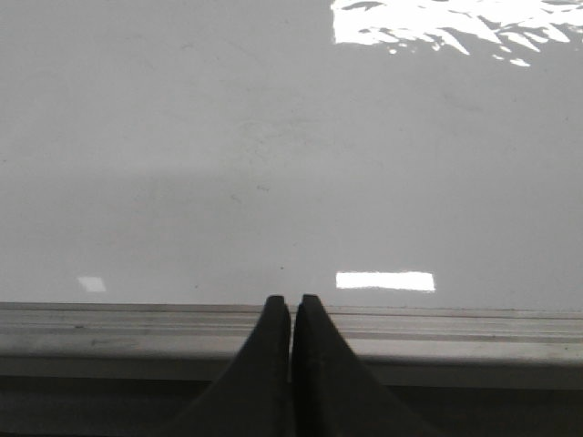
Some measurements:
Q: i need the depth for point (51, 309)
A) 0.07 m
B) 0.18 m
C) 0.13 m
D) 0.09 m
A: B
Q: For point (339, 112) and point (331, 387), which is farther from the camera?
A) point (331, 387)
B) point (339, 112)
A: B
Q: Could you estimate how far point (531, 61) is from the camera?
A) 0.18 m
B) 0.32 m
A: A
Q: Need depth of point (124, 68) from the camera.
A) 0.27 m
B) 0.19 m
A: B
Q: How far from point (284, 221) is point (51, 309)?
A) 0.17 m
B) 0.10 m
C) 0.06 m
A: B
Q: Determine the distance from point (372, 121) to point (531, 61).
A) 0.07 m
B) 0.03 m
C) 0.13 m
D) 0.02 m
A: A
